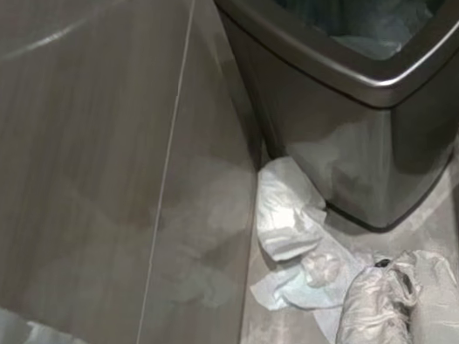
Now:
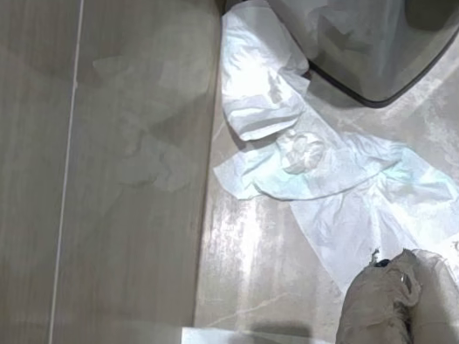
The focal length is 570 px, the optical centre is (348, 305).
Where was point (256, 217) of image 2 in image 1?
[285, 325]
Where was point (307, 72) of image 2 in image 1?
[325, 208]
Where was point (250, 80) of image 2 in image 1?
[280, 217]
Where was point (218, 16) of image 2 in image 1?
[255, 172]
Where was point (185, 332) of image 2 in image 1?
out of view
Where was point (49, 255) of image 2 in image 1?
[136, 322]
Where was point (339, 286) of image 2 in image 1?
out of view
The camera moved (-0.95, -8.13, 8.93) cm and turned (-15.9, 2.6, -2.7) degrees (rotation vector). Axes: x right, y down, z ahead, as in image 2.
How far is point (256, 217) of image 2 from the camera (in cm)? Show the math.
Match in image 1: (285, 325)
Lens distortion: small
Without the rotation = (285, 325) rotated by (15.9, -2.6, 2.7) degrees = (259, 160)
Parallax in y = 160 - 217 = -57 px
Pixels from centre = 160 - 305 = -145 px
Depth = (focal length * move down - pixels from centre * move ahead) / parallax = (570 * (-8.13) - (-145) * 8.93) / (-57) = (-4634.1 - (-1294.85)) / (-57) = -3339.25 / (-57) = 58.6 cm
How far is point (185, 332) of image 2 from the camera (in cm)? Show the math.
Match in image 1: out of view, so can't triangulate
Estimated depth: about 55.2 cm
